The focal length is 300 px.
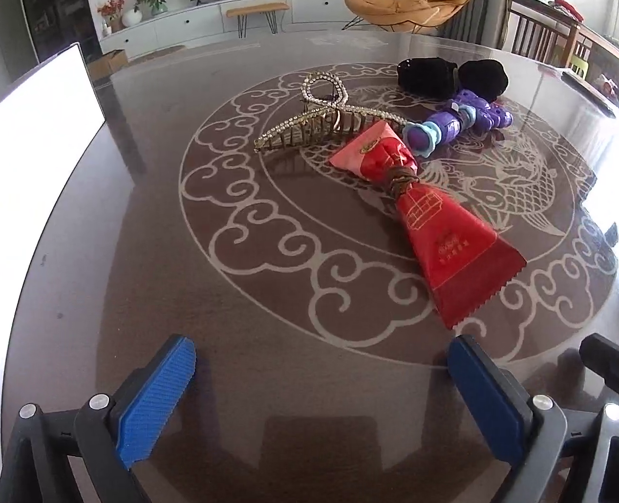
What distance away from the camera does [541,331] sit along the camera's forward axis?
0.113 metres

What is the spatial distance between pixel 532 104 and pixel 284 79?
0.300m

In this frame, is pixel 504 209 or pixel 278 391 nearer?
pixel 278 391

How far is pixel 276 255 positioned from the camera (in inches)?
5.71

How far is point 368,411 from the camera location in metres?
0.101

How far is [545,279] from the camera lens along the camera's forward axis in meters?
0.129

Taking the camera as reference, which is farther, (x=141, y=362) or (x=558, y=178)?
(x=558, y=178)

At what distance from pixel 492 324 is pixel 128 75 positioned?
0.556 metres

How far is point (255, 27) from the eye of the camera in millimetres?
1998

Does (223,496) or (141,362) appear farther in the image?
(141,362)

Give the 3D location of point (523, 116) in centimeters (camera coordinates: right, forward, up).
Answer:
(22.8, 24.1, 14.6)

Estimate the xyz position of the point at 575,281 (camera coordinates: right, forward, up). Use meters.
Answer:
(0.156, 0.127, -0.018)

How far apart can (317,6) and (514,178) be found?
264.3 centimetres

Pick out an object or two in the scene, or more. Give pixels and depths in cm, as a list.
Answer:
- glossy patterned table (229, 376): 11.1 cm

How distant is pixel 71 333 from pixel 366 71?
0.347 meters

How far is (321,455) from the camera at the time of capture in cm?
9.2

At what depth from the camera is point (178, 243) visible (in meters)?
0.152

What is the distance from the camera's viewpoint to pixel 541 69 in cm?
38.9
